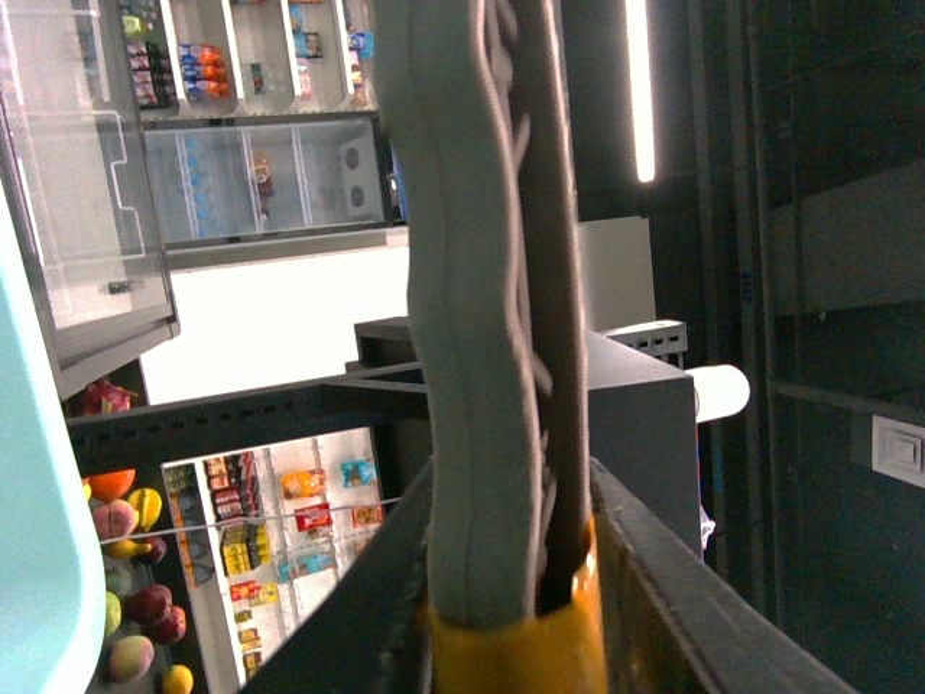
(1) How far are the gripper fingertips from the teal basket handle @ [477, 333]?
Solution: 4.5 cm
